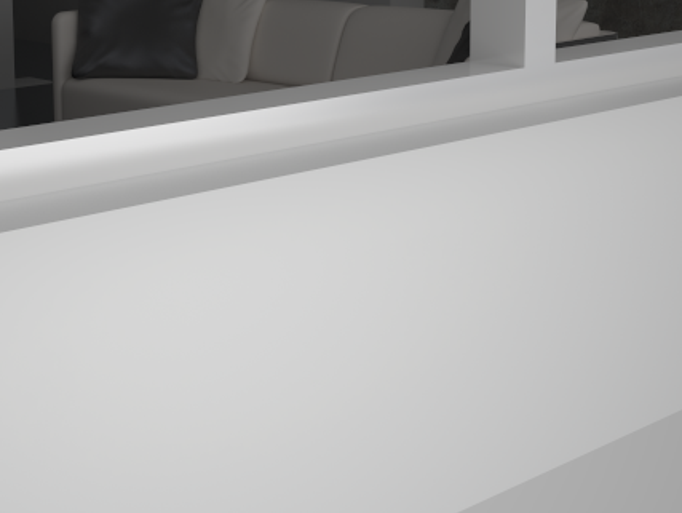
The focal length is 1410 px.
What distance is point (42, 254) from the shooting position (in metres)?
2.04

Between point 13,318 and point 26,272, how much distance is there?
7 centimetres

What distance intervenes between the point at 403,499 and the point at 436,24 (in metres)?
2.93

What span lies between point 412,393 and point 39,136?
1221 mm

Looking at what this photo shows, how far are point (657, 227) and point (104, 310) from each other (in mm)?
1513

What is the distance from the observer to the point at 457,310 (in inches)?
109

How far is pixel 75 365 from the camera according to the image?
212 cm

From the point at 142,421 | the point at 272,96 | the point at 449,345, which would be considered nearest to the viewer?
the point at 272,96

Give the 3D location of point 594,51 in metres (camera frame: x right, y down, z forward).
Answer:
(0.44, -0.35, 2.45)

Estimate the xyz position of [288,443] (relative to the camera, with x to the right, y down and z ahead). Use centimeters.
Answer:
(-9, 32, 249)

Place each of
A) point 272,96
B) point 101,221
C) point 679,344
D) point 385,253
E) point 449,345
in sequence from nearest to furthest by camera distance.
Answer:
point 272,96 → point 101,221 → point 385,253 → point 449,345 → point 679,344

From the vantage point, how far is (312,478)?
2553 millimetres

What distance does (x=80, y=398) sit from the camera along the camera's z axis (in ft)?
7.04

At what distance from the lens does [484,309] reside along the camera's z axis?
2.82m

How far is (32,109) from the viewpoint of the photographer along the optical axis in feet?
24.3

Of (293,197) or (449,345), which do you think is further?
(449,345)

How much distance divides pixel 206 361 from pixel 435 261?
1.85 feet

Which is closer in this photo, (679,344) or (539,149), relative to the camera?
(539,149)

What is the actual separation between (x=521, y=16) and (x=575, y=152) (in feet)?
2.47

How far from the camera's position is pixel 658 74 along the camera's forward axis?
2.53 meters

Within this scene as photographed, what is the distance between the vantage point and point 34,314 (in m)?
2.05

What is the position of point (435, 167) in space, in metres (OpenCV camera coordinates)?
(0.17, -0.17, 2.64)

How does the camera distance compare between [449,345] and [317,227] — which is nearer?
[317,227]
